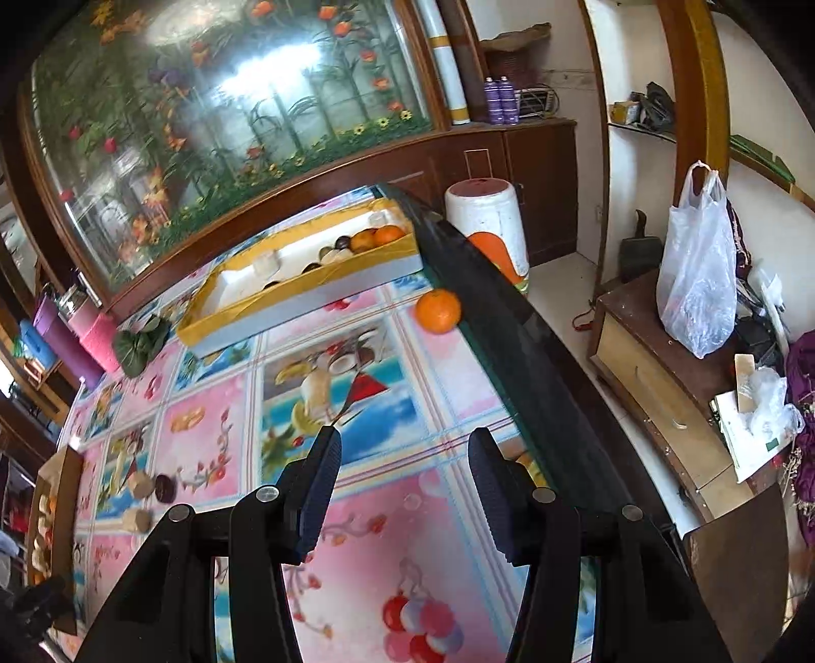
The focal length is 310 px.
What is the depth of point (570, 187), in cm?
118.8
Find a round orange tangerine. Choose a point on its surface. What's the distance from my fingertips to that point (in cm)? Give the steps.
Where the fingertips would meet: at (405, 438), depth ≈ 12.9 cm
Round orange tangerine: at (437, 307), depth ≈ 23.7 cm
Ahead = object depth − fingertip depth = 23.7 − 12.9 = 10.8 cm
Right of the fingertips ≈ 2.5 cm
Down from the fingertips ≈ -7.1 cm
Distance = √(ahead² + right² + down²) = √(10.8² + 2.5² + (-7.1)²) = 13.2 cm
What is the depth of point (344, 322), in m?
0.291
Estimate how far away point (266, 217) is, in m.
1.095
